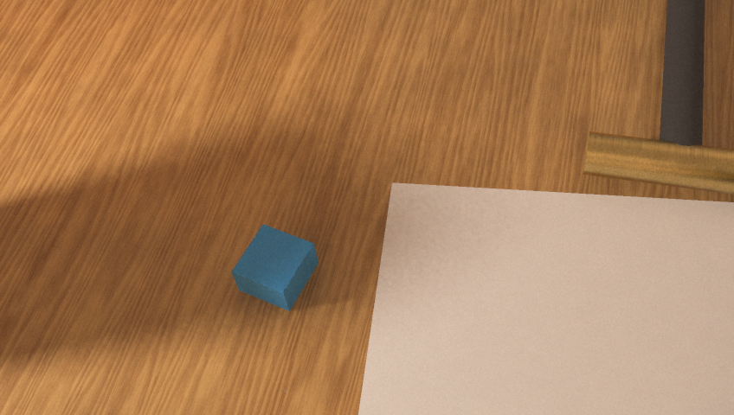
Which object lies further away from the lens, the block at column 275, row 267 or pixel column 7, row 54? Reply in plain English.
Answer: Pixel column 7, row 54 is further away.
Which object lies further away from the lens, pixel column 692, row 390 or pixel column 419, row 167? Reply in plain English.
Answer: Pixel column 419, row 167 is further away.
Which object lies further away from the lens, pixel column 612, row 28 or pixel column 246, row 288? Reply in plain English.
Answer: Pixel column 612, row 28 is further away.
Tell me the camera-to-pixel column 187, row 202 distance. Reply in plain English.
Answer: I'd say 21.1 in.
